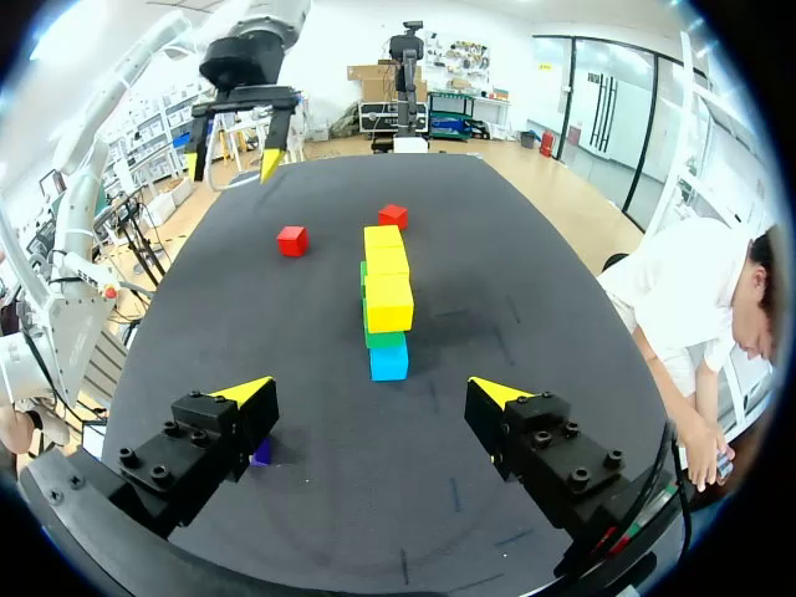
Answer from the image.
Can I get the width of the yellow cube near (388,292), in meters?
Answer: 0.029 m
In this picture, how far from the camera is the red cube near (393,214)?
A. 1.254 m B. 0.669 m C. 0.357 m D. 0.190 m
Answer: C
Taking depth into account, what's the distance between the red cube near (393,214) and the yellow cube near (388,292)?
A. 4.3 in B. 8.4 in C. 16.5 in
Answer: B
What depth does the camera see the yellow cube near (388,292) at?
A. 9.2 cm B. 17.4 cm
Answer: B
